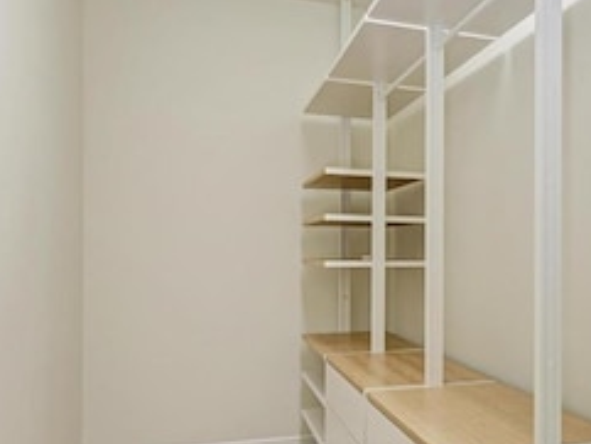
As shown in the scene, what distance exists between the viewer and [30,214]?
2.59 metres

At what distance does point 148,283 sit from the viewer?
364 centimetres

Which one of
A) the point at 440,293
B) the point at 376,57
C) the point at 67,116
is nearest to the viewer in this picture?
the point at 440,293

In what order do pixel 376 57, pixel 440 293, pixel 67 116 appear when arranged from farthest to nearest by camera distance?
pixel 67 116, pixel 376 57, pixel 440 293

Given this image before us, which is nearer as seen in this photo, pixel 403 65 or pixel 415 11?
pixel 415 11

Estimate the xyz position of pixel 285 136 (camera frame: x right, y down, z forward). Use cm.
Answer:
(1, -51, 378)

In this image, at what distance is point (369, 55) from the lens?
2.62 m

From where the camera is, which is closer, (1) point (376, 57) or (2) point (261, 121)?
(1) point (376, 57)

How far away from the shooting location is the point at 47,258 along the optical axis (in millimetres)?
2863

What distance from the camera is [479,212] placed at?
2355 millimetres

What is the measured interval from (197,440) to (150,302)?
0.84m

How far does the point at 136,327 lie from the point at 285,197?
3.67 ft

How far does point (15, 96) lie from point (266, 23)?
1731 millimetres

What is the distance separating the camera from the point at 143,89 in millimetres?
3703

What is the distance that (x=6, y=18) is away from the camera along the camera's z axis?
2351 millimetres

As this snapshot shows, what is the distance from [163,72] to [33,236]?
144cm

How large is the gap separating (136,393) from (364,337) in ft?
4.25

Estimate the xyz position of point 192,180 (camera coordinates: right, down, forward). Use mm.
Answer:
(-519, -221, 3716)

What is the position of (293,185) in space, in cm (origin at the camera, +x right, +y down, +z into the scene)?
(5, -21, 377)

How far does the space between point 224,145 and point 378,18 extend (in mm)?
1696

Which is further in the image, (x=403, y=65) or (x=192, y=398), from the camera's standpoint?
(x=192, y=398)

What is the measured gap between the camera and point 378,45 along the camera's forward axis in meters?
2.48

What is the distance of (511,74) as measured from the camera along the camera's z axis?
212cm
